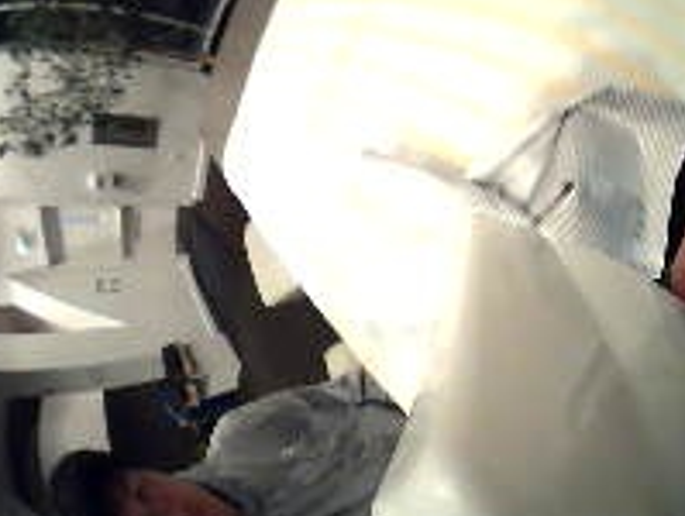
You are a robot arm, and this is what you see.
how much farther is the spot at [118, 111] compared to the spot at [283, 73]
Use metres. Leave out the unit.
1.428
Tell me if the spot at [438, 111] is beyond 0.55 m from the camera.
no
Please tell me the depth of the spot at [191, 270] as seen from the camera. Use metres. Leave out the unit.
3.531
